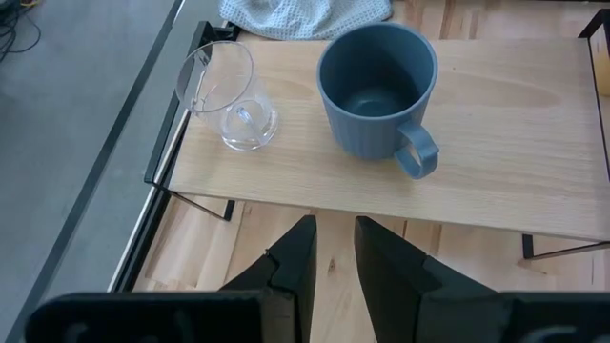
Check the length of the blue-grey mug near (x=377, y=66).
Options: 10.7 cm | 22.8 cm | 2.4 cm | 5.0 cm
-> 10.7 cm
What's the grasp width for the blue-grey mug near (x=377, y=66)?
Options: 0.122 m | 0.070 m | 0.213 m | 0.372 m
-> 0.070 m
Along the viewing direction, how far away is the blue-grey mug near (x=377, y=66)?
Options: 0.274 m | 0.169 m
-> 0.274 m
